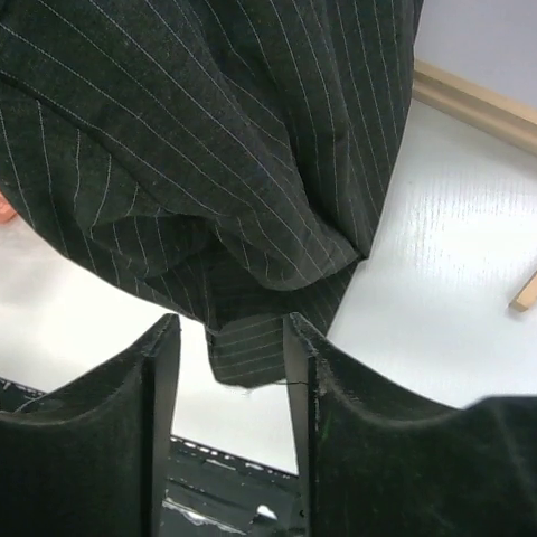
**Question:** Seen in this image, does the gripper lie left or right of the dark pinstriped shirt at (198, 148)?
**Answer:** Right

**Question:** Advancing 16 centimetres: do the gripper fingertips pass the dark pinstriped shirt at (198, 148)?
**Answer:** Yes

